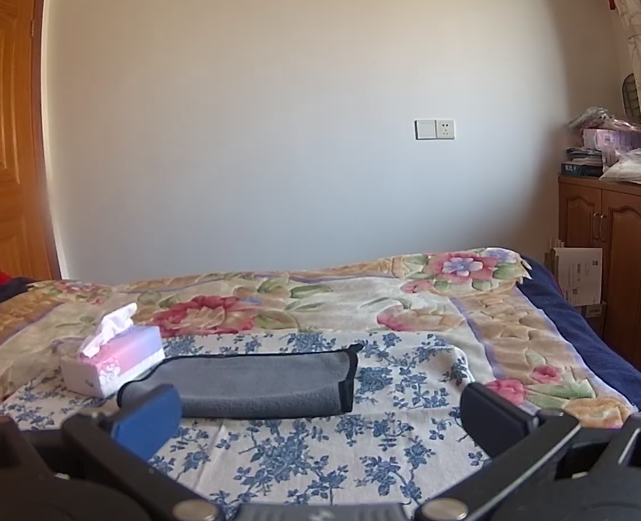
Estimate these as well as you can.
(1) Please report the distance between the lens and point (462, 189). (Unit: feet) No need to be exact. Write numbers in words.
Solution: Six feet.
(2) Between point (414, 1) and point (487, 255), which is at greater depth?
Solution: Point (414, 1).
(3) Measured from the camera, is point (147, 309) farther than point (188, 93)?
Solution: No.
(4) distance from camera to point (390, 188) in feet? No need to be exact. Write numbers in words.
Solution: Six feet.
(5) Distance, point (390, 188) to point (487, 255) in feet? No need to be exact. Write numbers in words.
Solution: Three feet.
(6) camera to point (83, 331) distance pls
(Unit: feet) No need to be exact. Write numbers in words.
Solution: Three feet.
